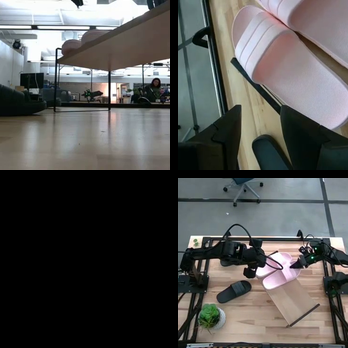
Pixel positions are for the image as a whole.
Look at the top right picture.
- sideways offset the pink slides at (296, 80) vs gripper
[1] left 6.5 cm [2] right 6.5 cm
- 2
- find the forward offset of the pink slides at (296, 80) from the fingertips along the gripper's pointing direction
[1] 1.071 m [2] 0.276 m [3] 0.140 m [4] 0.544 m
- 3
